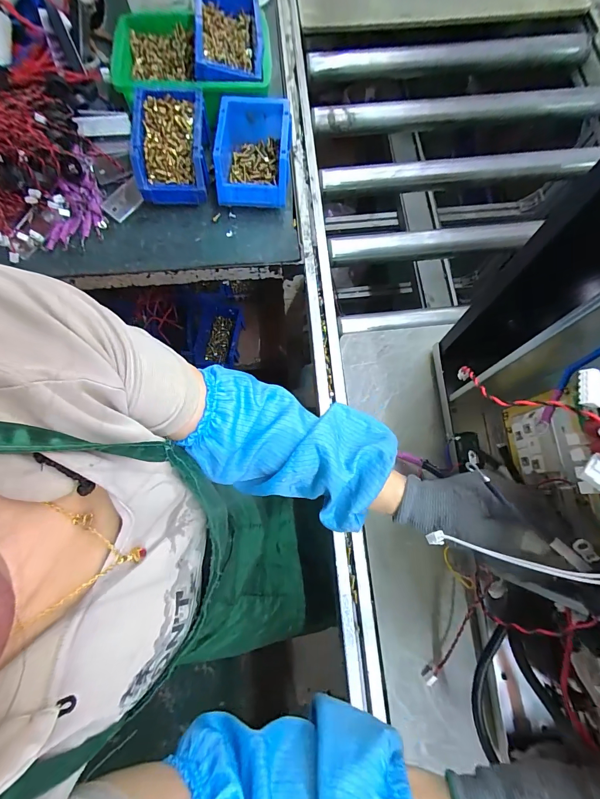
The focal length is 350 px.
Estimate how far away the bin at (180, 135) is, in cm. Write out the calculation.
Endpoints: (169, 91), (169, 205)
True size ≈ 18.4 cm
Size in pixels = 205 - 91 = 114 px
Distance = focal length * true size / size in pixels = 350 * 18.4 / 114 = 56.5 cm
